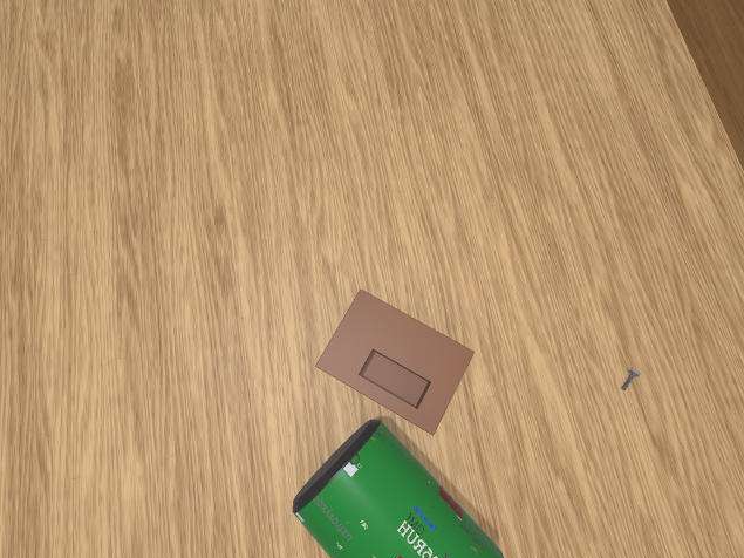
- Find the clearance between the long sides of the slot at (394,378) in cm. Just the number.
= 2.1
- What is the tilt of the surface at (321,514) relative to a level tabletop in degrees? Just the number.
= 29
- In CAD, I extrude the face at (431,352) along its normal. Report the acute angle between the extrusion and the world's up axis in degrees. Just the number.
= 0
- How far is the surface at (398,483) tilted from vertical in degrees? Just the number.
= 52
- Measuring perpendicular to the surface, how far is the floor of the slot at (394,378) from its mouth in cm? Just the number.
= 1.7
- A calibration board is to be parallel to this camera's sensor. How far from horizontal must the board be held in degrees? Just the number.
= 14
